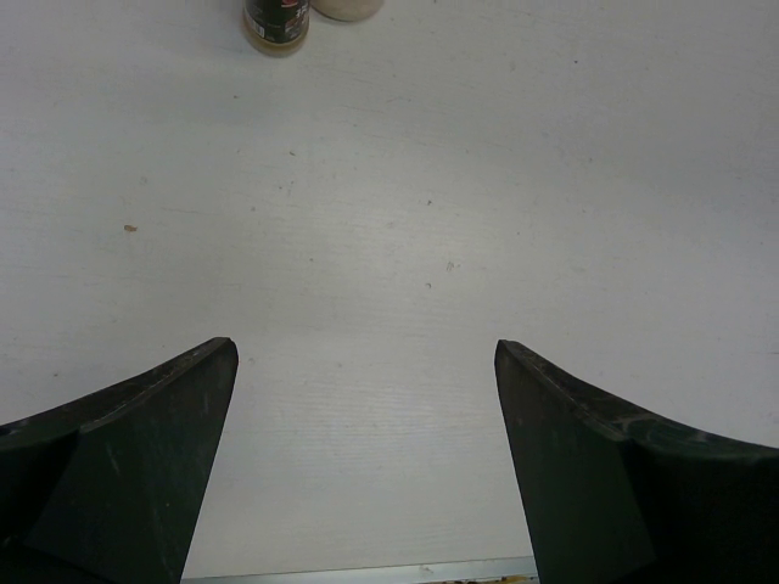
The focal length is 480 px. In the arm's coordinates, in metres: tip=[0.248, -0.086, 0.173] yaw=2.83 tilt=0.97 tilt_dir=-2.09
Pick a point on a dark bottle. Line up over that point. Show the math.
Dark bottle: pixel (276, 22)
Where the gripper would land: (303, 335)
Error right in the image ≈ -0.023 m
Error up in the image ≈ 0.174 m
Image right, in the arm's axes = (cos(yaw), sin(yaw)) = (cos(2.83), sin(2.83)) = (-0.952, 0.307)
Image up, in the arm's axes = (-sin(yaw), cos(yaw)) = (-0.307, -0.952)
Move = error right · image right + error up · image up = -0.023 · (-0.952, 0.307) + 0.174 · (-0.307, -0.952) = (-0.032, -0.173) m
New position = tip + move = (0.248, -0.086) + (-0.032, -0.173) = (0.216, -0.259) m
Length of the move = √((-0.032)² + (-0.173)²) = 0.176 m
Lined up already (within 0.02 m)? 0.176 ≥ 0.02, so no
